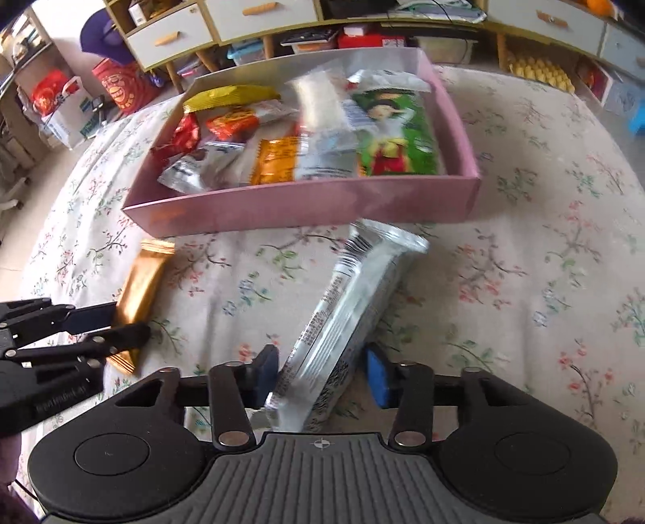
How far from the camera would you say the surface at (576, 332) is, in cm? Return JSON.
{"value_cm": 14.2}
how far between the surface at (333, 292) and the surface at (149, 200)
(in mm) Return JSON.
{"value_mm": 187}
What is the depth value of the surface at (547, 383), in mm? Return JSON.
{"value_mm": 135}
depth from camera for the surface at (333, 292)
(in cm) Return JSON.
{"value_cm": 13.1}
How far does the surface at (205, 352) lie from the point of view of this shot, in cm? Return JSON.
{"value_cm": 18.0}
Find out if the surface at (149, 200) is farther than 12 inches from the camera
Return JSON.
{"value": false}
